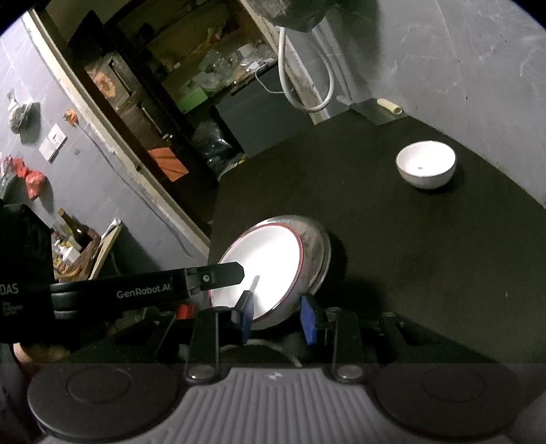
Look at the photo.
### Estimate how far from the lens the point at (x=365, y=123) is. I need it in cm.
about 51.0cm

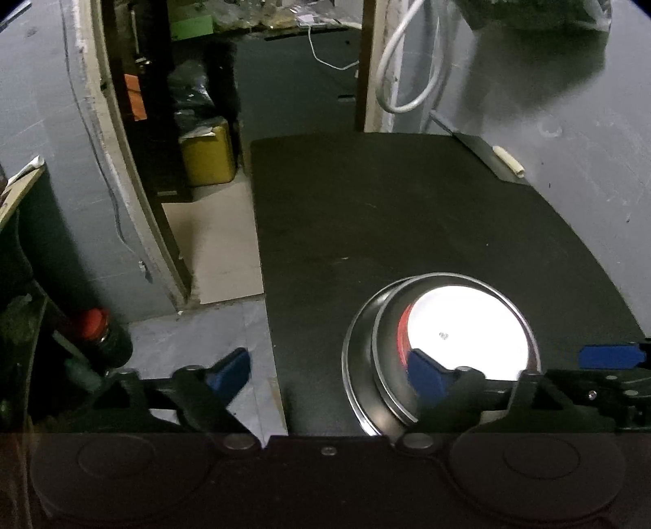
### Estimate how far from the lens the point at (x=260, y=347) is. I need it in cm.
about 105.7cm

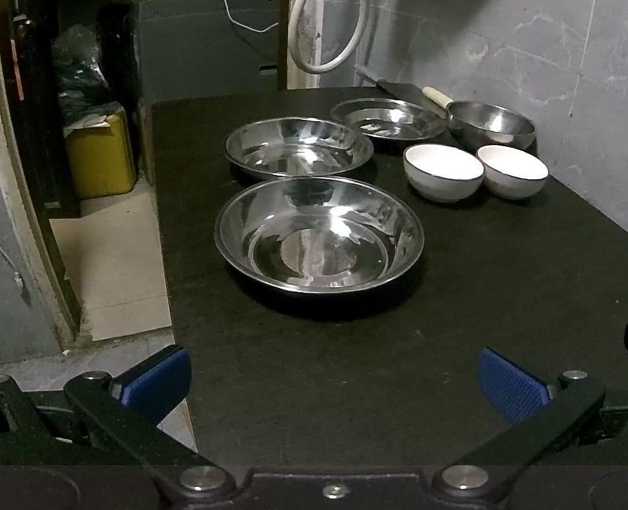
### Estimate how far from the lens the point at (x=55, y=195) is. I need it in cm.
about 164.9cm

